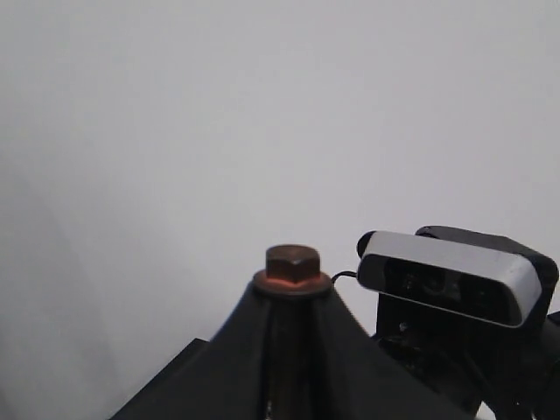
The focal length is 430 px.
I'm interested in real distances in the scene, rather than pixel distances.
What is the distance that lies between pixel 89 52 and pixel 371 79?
48.1 cm

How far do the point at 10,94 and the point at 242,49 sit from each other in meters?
0.477

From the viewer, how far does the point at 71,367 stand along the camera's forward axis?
95.1 centimetres

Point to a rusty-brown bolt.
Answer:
(293, 264)

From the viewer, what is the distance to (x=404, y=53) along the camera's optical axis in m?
0.607

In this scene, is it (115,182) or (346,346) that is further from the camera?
(115,182)

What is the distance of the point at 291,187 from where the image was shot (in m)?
0.714

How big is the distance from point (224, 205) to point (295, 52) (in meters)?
0.284

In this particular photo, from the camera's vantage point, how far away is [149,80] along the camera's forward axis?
2.407ft

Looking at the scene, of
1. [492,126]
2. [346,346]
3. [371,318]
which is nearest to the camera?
[346,346]

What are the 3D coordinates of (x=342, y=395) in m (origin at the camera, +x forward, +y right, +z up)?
(0.068, 0.010, -0.032)

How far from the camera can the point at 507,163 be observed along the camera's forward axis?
603mm

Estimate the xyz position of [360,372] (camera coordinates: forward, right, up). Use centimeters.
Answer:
(7.4, 1.4, -3.1)

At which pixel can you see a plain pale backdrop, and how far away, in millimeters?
(218, 113), 715 millimeters

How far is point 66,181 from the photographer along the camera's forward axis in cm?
84.4

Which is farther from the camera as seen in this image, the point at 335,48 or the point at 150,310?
the point at 150,310

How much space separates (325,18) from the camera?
2.060 feet

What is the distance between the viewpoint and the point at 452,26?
582 millimetres

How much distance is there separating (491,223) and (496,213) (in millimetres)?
16
